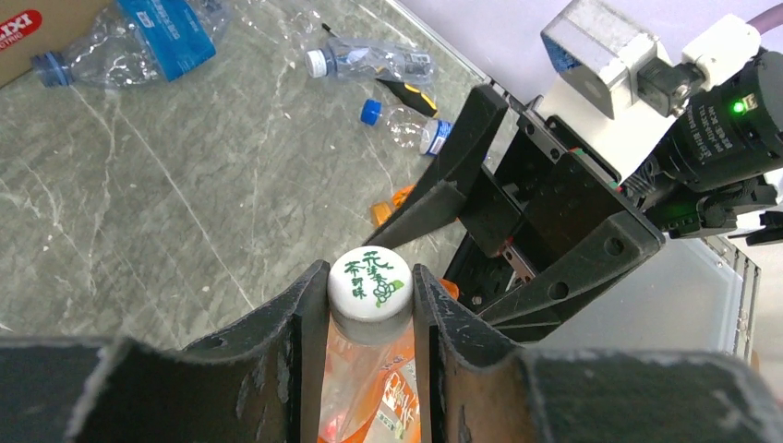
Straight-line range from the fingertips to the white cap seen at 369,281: 1.9 centimeters.
